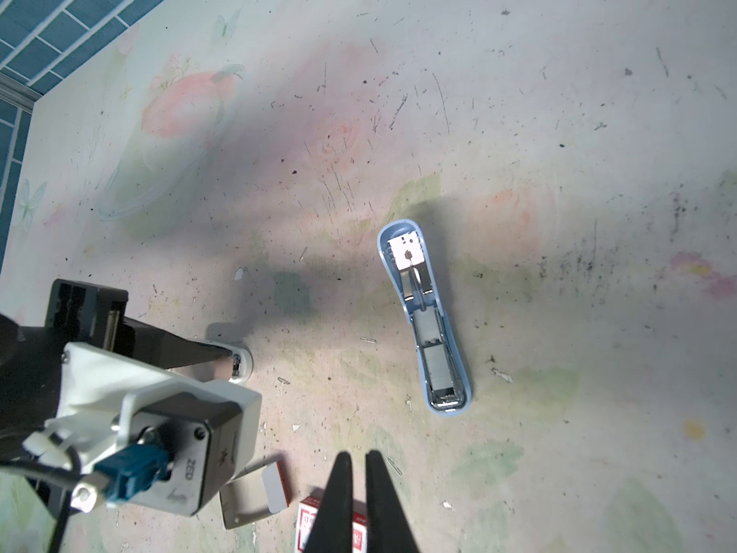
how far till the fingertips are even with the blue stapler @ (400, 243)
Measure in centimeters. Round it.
12 centimeters

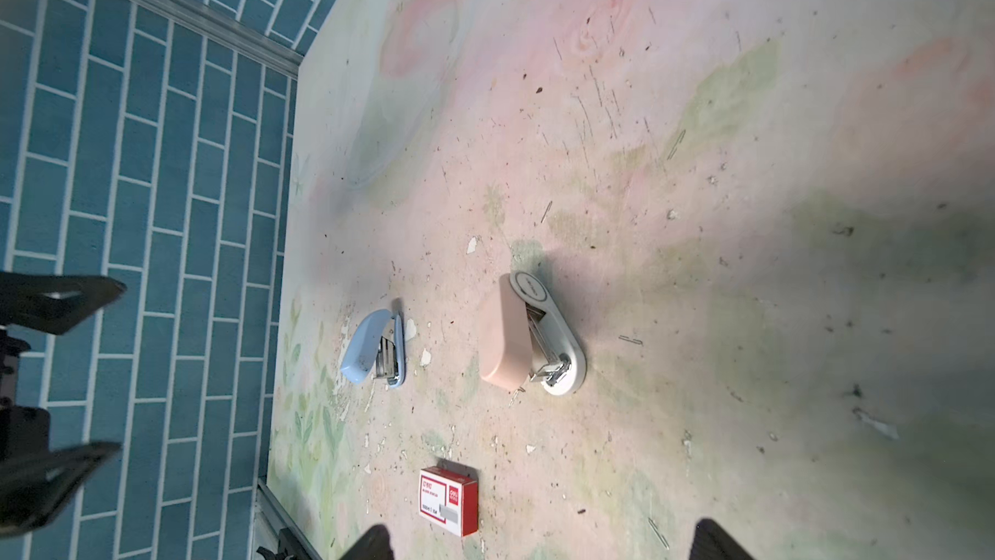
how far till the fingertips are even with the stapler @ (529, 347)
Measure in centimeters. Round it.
9 centimeters

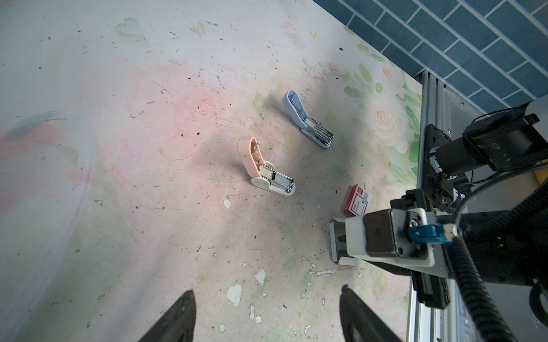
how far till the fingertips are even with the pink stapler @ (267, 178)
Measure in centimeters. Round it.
18 centimeters

